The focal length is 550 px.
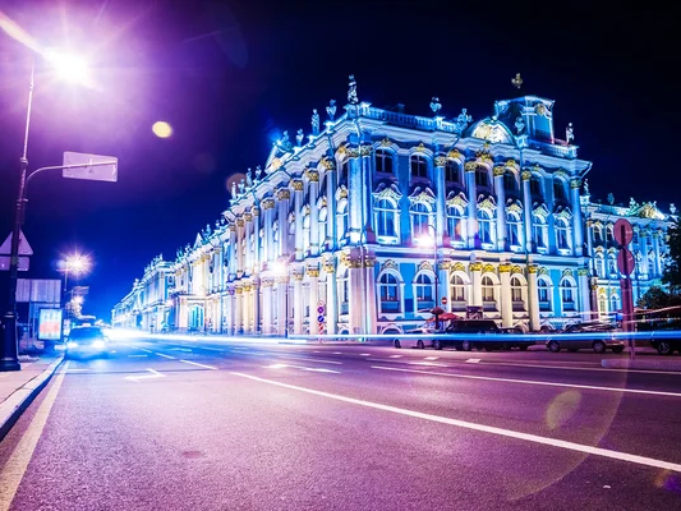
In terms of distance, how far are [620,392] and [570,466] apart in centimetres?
542

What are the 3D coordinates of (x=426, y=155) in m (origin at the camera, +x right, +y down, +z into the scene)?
(7.50, -8.78, 48.43)

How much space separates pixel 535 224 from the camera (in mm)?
54288

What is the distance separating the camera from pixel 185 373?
15.8 meters

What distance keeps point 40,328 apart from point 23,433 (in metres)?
33.6

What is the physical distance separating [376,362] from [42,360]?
44.4 feet

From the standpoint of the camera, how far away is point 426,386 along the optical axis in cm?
1164

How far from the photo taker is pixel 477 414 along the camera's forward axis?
8.04 meters

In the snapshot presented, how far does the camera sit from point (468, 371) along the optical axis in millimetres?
15293

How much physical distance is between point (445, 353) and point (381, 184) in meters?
21.2

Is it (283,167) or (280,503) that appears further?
(283,167)

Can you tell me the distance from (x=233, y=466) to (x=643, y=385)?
886cm

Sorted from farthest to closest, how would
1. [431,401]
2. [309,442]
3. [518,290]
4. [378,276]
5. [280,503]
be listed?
[518,290] → [378,276] → [431,401] → [309,442] → [280,503]

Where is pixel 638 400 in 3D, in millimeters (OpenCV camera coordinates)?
(4746, 2311, 8814)

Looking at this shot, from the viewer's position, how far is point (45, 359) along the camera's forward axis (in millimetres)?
23454

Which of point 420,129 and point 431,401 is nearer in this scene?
point 431,401

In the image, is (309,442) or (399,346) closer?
(309,442)

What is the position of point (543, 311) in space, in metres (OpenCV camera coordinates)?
(19.44, 5.31, 52.91)

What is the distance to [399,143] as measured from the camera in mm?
46962

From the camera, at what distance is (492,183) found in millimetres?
52294

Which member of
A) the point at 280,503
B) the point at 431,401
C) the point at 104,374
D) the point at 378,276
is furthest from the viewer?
the point at 378,276

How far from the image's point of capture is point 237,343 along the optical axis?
49606 millimetres

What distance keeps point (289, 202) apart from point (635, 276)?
44.4 metres
